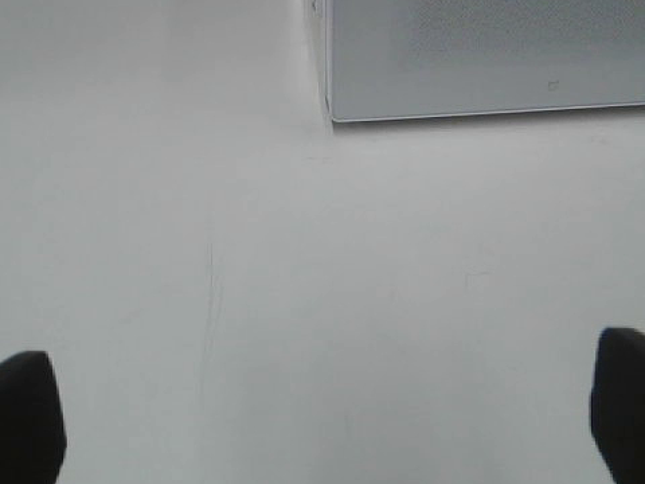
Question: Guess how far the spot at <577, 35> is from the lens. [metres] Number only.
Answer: 0.483

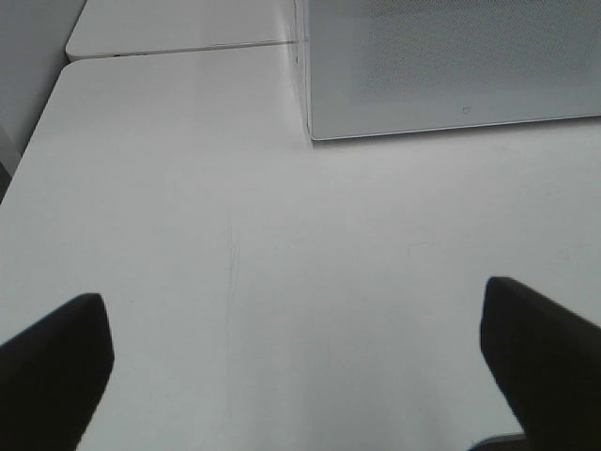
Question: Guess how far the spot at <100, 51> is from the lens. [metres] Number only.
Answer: 0.691

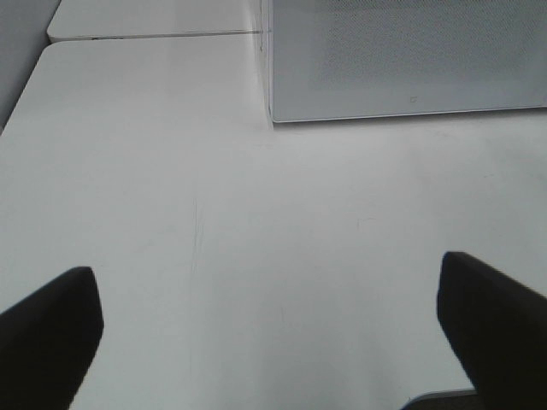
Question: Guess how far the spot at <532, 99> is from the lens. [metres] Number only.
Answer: 0.532

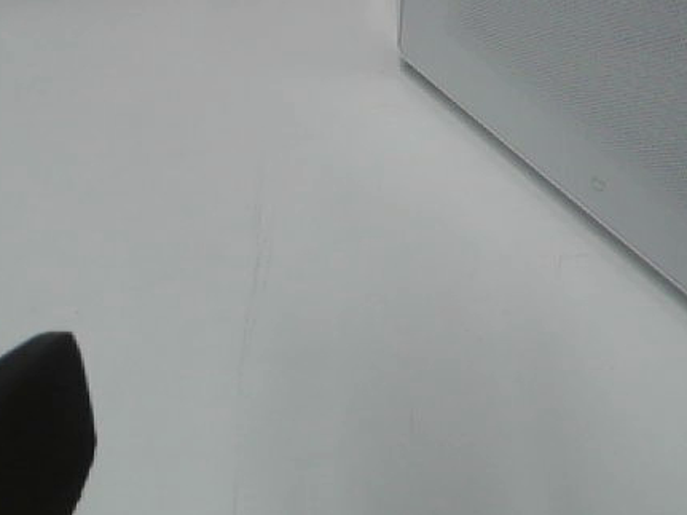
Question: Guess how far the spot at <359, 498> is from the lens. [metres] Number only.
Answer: 0.365

